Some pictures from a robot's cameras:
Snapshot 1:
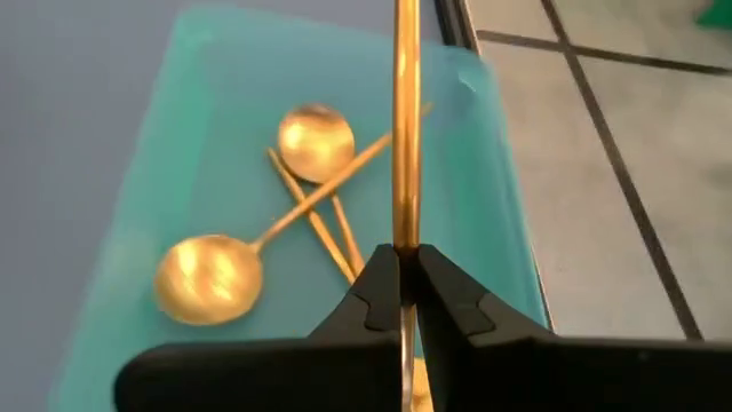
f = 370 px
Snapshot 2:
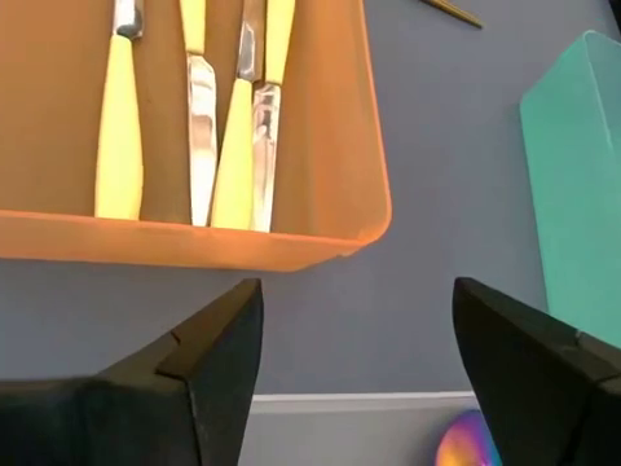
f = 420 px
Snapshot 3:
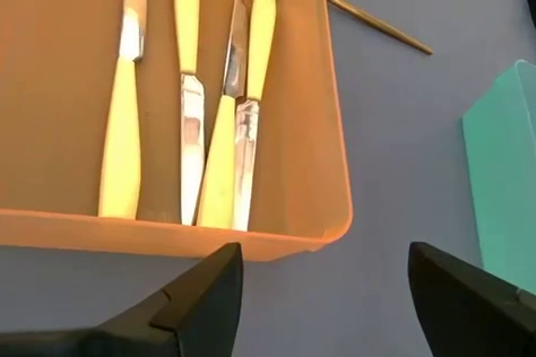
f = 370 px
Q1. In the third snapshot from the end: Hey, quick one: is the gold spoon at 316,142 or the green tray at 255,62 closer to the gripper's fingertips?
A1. gold spoon

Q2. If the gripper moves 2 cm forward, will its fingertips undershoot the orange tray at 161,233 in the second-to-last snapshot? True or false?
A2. True

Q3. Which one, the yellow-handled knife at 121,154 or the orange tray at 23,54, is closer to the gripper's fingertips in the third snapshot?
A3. yellow-handled knife

